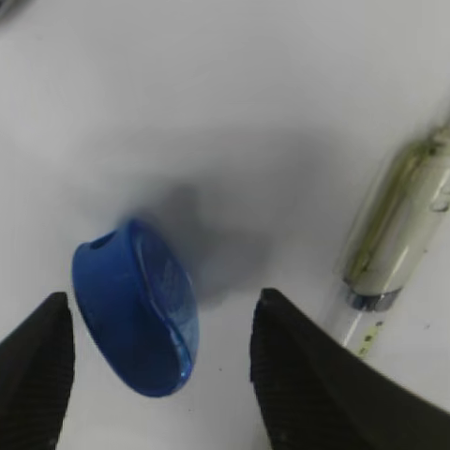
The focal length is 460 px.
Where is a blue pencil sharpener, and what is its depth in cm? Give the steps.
Position in the image: (134, 292)
Edges: (105, 237), (180, 387)
Size in the image = √((180 - 105)² + (387 - 237)²) = 168 px
Real size ≈ 4.0 cm
Depth = focal length × real size / size in the image = 460 × 4.0 / 168 = 11.0 cm
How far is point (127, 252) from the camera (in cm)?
10.9
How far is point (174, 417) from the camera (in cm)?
16.2
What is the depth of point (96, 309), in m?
0.108
